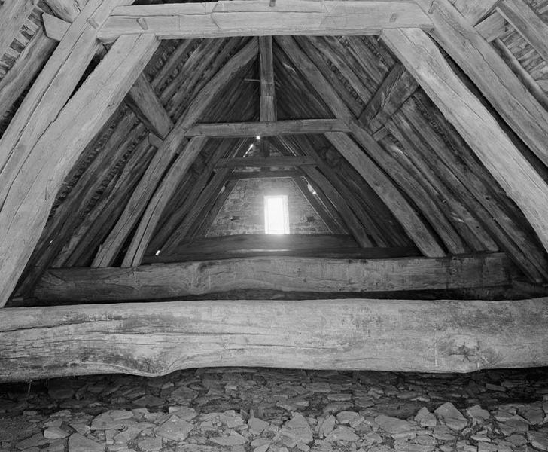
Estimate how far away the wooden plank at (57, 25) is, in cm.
208.6
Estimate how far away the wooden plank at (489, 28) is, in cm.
196.5
